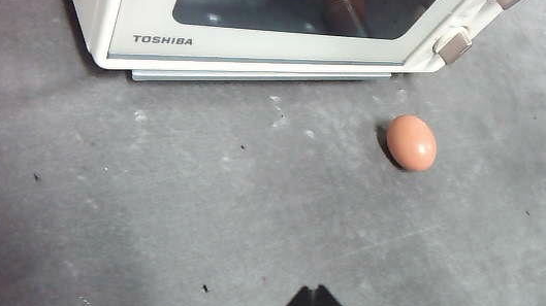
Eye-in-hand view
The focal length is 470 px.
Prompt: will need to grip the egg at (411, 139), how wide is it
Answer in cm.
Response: Maybe 4.6 cm.

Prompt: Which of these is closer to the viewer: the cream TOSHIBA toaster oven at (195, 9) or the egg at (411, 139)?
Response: Closer: the cream TOSHIBA toaster oven

